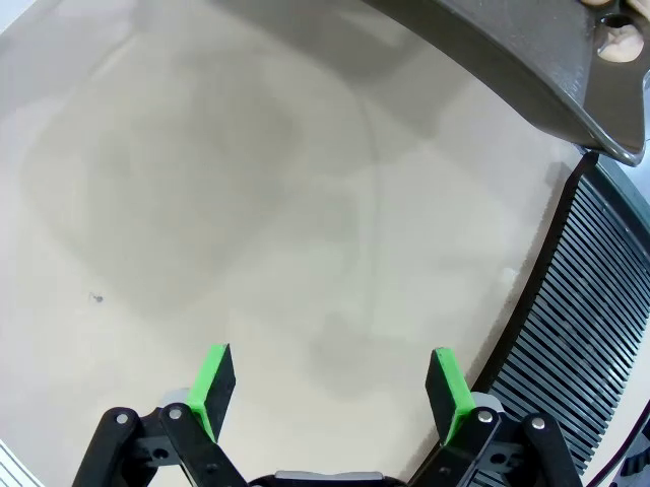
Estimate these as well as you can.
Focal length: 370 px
Query: Report the depth value at point (478,209). Use m.
Result: 0.298 meters
Query: Is point (225,224) nearer than 0.2 meters to the camera or not? (yes/no)
Result: no
Query: For this image, determine the depth of point (322,132). Use m.
Result: 0.286 meters
Query: How far is point (295,317) located from point (322,132) (m)?
Result: 0.149 meters
Query: Based on this photo, what's the distance between point (478,209) and point (176,77) (m)?
Result: 0.291 meters
